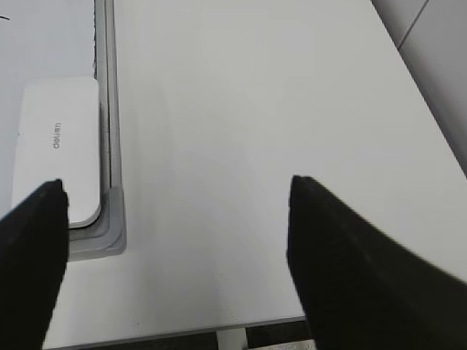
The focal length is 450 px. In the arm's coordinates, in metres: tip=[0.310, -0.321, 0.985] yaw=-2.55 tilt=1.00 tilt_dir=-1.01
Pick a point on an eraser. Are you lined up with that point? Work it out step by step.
Eraser: at (59, 148)
Going straight down, the gripper lands at: (159, 327)
Gap right in the picture ≈ -0.074 m
Gap up in the picture ≈ 0.116 m
Picture right, in the arm's axes = (cos(yaw), sin(yaw)) = (cos(-2.55), sin(-2.55)) = (-0.830, -0.558)
Picture up, in the arm's axes = (-sin(yaw), cos(yaw)) = (0.558, -0.830)
Move = gap right · picture right + gap up · picture up = -0.074 · (-0.830, -0.558) + 0.116 · (0.558, -0.830) = (0.126, -0.055) m
Target = tip + move = (0.310, -0.321) + (0.126, -0.055) = (0.436, -0.376) m
Distance to move = √(0.126² + (-0.055)²) = 0.137 m
Lined up (within 0.02 m)? 0.137 ≥ 0.02, so no
